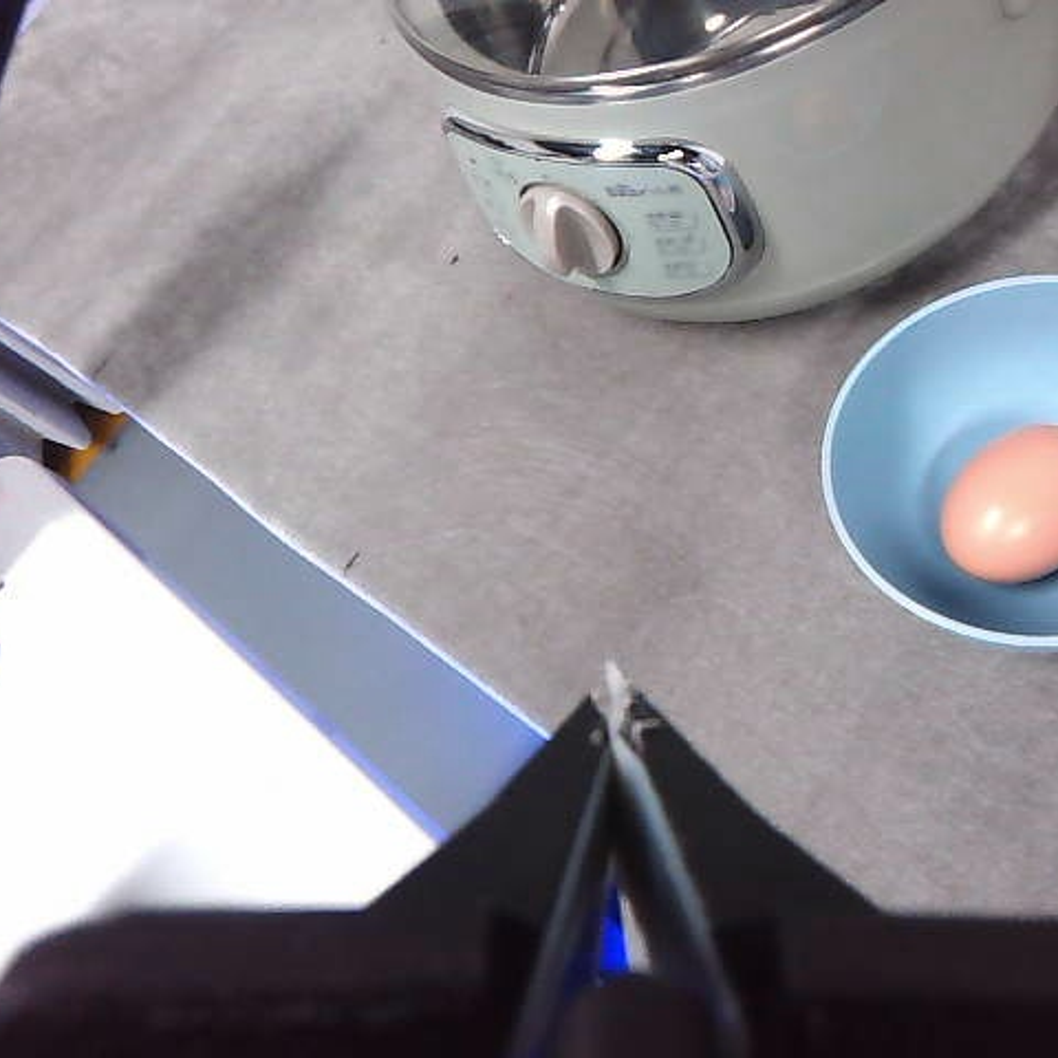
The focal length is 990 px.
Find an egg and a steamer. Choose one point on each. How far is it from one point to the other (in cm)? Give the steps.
Egg: at (1023, 503), depth ≈ 30.5 cm
Steamer: at (821, 155), depth ≈ 30.9 cm
Gap across the image ≈ 12.4 cm
Depth gap = 30.9 − 30.5 = 0.4 cm
Total distance = √(gap across the image² + depth gap²) = √(12.4² + 0.4²) = 12.4 cm
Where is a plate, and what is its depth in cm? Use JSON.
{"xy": [887, 441], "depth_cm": 33.6}
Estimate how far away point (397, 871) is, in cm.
37.7
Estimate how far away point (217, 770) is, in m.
0.423
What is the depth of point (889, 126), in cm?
30.8
